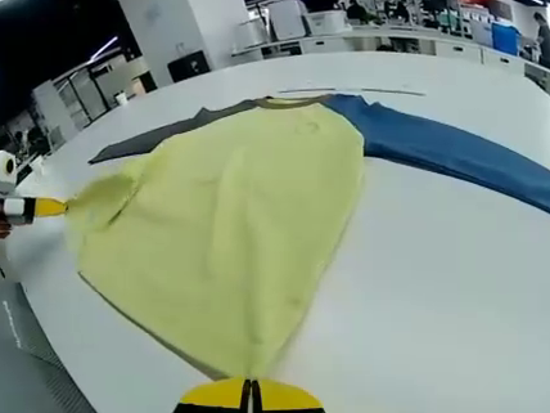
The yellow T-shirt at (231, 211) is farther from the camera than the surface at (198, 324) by 3in.
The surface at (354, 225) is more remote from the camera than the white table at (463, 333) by 3in.
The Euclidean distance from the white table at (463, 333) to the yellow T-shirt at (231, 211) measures 8in.
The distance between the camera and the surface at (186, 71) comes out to 97in.
